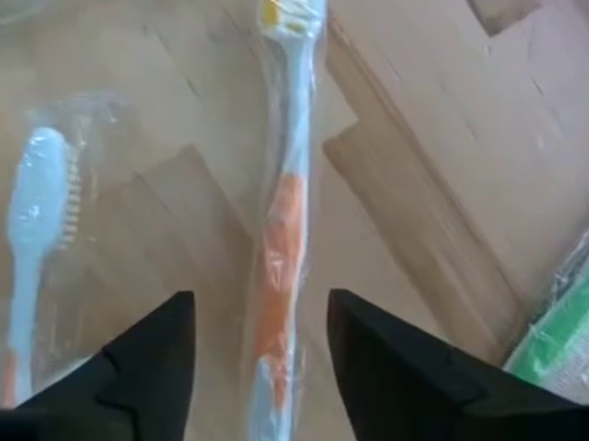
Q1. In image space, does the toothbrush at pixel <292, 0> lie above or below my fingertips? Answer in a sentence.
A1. The toothbrush at pixel <292, 0> appears above the fingertips in the picture.

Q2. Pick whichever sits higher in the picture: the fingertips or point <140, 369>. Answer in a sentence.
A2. In the picture, the fingertips appear higher than point <140, 369>.

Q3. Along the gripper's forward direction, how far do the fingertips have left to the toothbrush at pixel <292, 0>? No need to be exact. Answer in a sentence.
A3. Only counting the approach direction, the toothbrush at pixel <292, 0> is forward of the fingertip plane by 40 millimeters.

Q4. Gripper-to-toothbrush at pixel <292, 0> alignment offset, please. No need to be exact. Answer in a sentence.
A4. Pointing the fingers straight at the toothbrush at pixel <292, 0> calls for a shift of 6 millimeters right and 71 millimeters up.

